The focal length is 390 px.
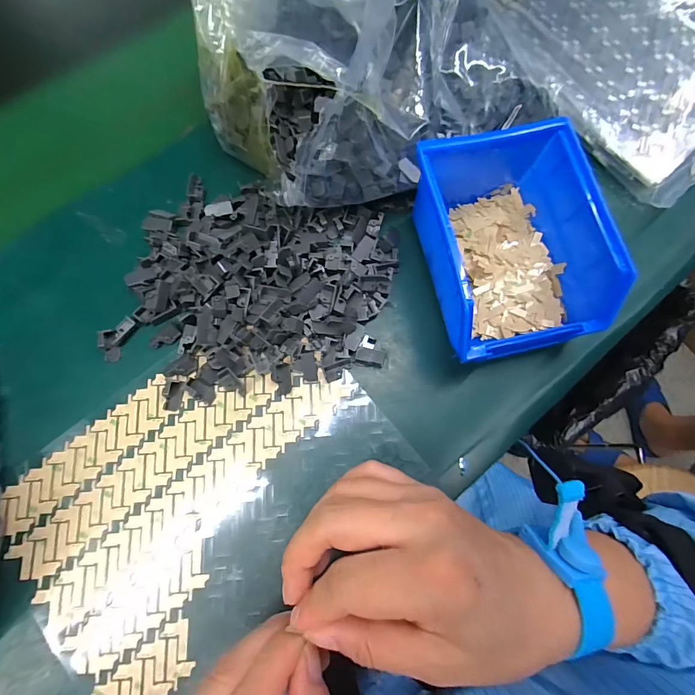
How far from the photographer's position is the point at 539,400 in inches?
11.06

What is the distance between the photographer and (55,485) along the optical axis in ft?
0.84

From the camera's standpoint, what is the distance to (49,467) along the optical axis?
0.857 ft

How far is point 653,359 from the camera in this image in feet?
1.47

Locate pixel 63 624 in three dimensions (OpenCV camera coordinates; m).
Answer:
(-0.176, 0.171, 0.239)

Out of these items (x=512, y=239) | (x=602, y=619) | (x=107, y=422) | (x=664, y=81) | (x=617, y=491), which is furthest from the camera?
(x=664, y=81)

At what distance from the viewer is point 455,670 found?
0.14 metres

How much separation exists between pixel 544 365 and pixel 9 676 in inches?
15.89

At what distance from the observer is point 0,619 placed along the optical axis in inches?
9.48

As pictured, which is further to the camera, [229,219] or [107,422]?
[229,219]

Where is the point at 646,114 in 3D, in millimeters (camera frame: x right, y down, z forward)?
(256, -200, 332)

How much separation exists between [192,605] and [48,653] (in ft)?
0.30

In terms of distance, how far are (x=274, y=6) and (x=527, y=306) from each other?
0.26 m

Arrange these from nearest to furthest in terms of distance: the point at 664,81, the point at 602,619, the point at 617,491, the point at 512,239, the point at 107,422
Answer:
the point at 602,619 → the point at 617,491 → the point at 107,422 → the point at 512,239 → the point at 664,81

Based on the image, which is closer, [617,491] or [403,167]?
[617,491]

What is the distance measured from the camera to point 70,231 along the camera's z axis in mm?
299

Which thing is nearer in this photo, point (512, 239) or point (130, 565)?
point (130, 565)

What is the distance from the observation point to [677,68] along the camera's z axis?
1.132ft

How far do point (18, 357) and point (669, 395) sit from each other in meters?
1.38

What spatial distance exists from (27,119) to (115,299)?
0.678 feet

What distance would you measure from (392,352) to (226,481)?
14.7cm

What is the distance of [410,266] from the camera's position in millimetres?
306

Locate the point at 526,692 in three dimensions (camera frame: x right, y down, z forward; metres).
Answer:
(0.095, 0.184, 0.206)
